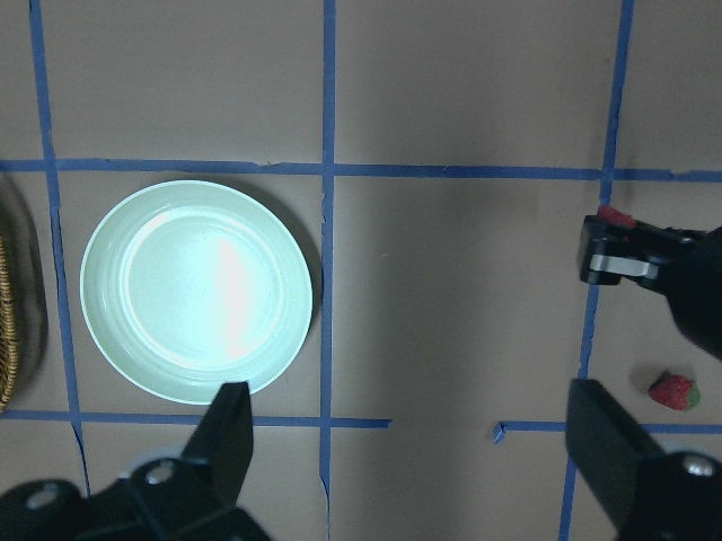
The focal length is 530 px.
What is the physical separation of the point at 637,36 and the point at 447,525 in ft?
1.564

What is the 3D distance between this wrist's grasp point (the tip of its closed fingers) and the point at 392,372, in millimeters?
334

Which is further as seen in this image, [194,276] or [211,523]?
[194,276]

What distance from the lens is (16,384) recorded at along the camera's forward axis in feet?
1.619

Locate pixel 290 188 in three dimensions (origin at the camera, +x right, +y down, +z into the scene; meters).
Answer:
(-0.068, -0.069, 0.453)

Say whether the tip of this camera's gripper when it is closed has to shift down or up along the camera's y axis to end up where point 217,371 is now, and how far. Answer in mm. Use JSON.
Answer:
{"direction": "down", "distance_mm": 55}

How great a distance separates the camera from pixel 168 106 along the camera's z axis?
439mm

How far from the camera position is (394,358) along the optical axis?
1.593ft

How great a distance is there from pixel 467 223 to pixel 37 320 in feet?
1.305

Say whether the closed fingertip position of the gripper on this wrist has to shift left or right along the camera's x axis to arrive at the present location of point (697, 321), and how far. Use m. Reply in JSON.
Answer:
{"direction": "right", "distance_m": 0.141}

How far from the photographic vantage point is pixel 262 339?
1.565 ft

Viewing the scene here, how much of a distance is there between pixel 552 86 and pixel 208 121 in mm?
287

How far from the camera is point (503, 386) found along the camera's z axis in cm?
49.1

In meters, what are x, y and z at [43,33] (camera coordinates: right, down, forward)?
(-0.266, -0.192, 0.427)

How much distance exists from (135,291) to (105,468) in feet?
0.611

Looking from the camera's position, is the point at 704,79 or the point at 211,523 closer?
the point at 211,523

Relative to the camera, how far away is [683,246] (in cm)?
27.4

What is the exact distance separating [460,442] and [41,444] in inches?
15.91

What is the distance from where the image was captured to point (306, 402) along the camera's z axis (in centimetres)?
49.5

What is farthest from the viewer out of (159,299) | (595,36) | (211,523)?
(159,299)

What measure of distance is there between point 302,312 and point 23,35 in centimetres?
32.3

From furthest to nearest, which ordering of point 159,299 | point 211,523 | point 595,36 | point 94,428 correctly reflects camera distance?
point 94,428
point 159,299
point 595,36
point 211,523

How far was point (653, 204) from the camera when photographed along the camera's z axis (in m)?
0.454

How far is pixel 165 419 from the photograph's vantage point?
50.0 centimetres

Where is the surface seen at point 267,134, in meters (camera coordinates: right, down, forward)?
(-0.086, -0.113, 0.443)

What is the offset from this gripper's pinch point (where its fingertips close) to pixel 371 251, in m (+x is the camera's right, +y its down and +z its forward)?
(-0.010, -0.053, 0.305)
